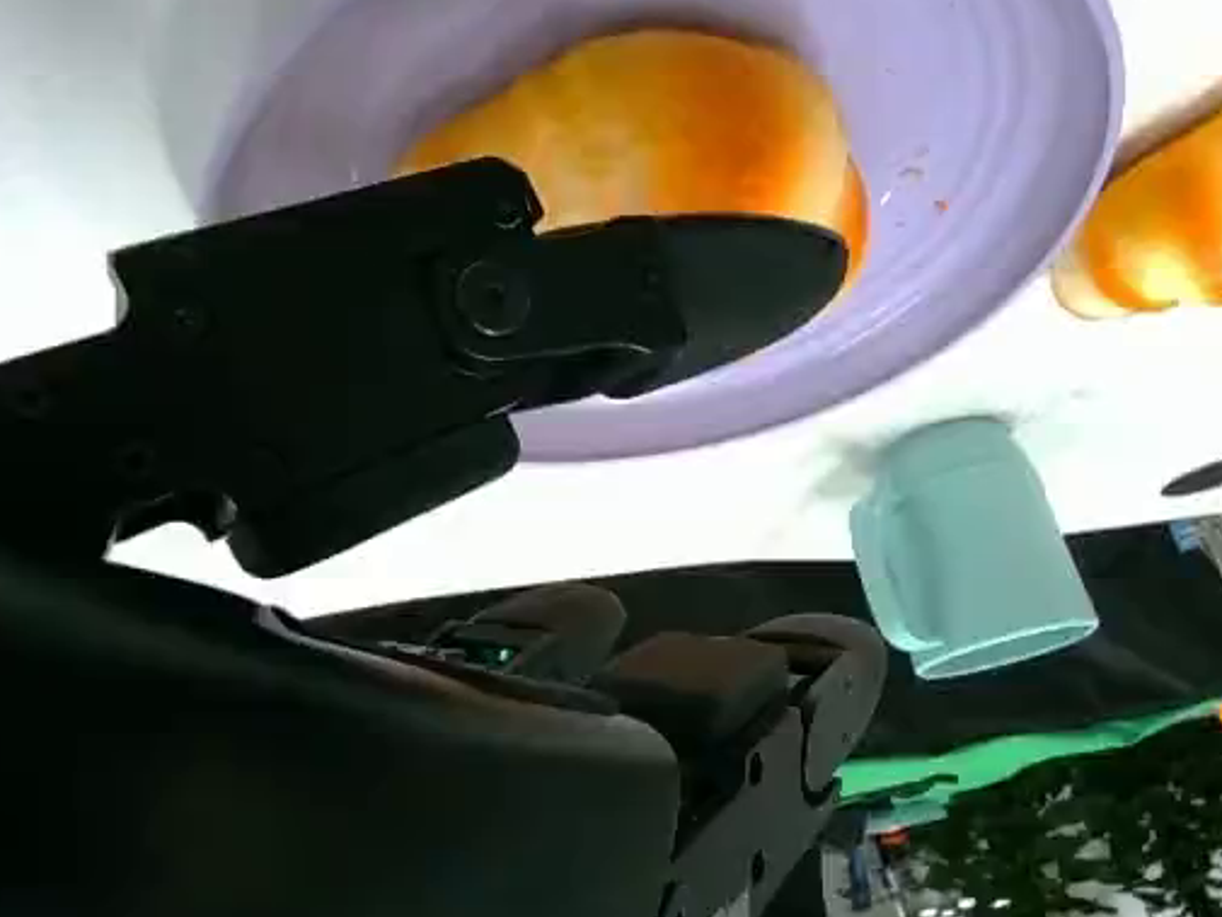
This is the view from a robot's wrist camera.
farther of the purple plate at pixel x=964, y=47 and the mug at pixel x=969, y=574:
mug
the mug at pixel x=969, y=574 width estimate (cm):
8.4
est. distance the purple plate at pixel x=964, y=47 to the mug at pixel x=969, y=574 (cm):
22.5
